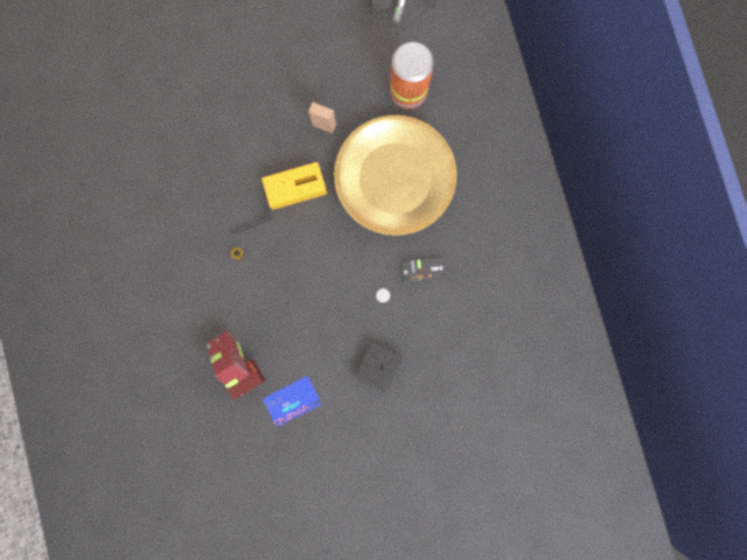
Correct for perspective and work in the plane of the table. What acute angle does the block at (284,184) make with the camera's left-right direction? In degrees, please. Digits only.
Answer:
16
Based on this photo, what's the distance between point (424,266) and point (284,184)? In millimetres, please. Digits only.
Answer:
281
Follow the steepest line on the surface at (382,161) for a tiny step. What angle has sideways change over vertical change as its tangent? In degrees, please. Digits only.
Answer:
90
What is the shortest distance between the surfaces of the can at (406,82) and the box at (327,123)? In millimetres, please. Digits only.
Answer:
111
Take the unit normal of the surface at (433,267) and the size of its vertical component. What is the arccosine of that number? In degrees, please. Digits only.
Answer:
0
